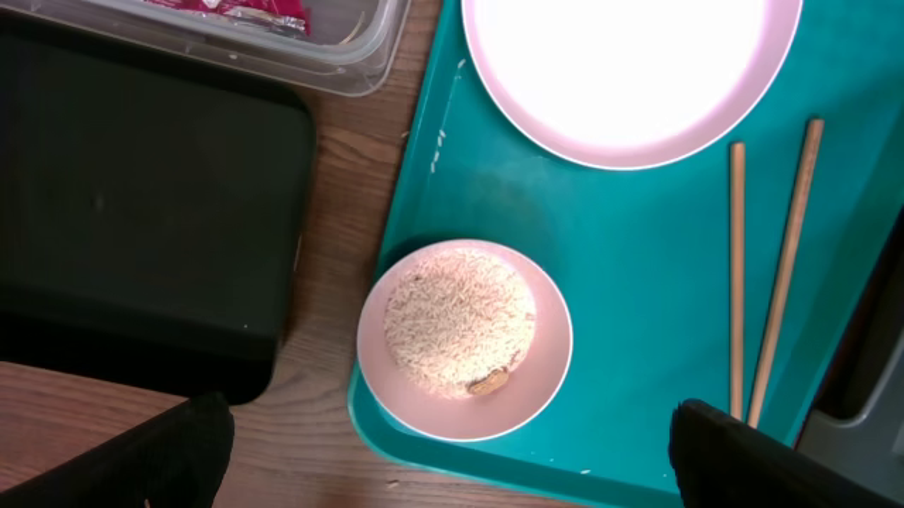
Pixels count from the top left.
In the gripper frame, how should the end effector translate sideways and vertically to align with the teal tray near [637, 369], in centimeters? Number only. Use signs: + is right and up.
+12.6, -13.5
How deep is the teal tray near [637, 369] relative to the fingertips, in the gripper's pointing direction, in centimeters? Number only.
17.6
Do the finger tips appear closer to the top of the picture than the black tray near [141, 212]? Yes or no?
no
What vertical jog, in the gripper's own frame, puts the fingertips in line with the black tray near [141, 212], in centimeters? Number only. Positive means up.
-2.7
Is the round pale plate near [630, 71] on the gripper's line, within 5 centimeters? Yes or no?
no
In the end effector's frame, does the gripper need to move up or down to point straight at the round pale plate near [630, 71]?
up
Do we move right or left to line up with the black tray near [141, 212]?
left
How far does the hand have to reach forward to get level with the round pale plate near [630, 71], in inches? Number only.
8.7
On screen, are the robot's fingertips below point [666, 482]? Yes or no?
no
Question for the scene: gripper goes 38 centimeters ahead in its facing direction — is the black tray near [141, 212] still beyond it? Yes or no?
no
